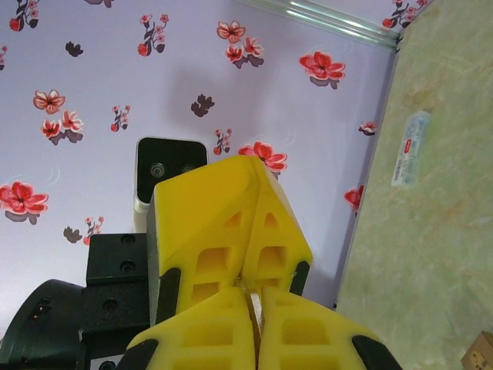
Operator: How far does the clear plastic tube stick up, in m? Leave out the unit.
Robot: 0.019
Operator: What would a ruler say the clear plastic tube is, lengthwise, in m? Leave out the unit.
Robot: 0.125
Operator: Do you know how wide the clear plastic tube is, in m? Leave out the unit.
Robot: 0.036
